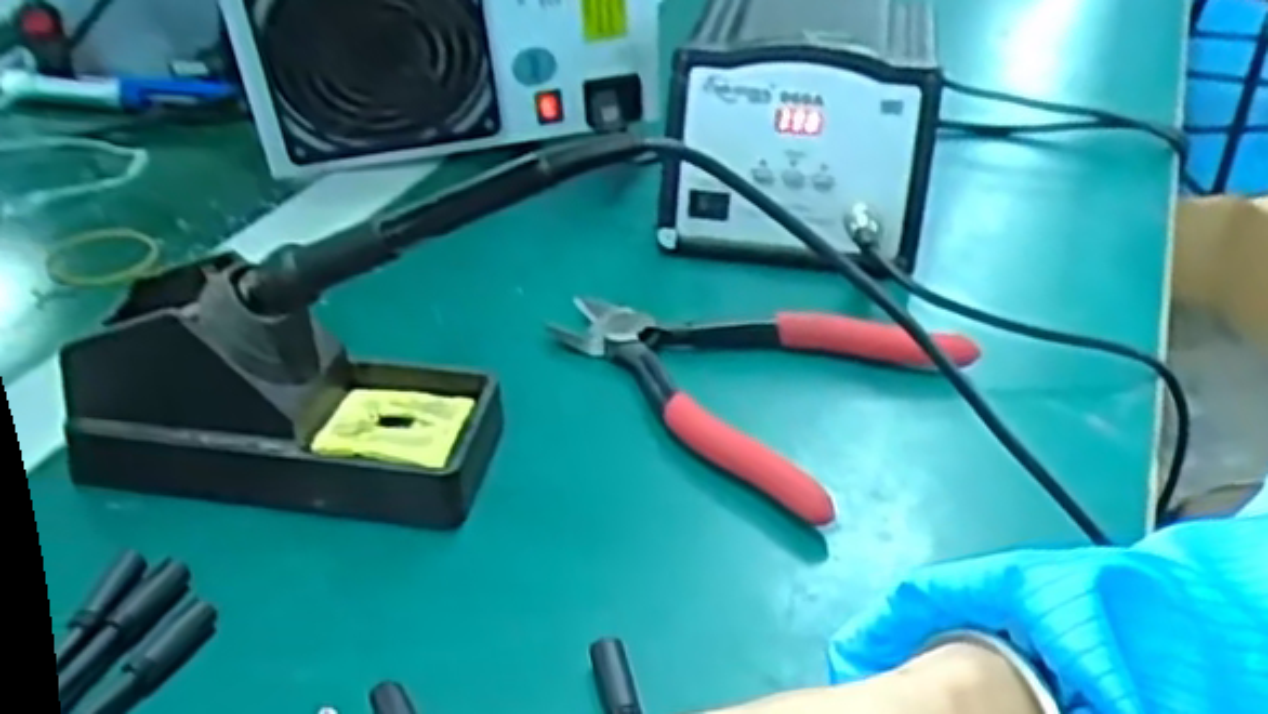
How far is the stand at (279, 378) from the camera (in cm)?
46.8
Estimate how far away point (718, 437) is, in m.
0.531
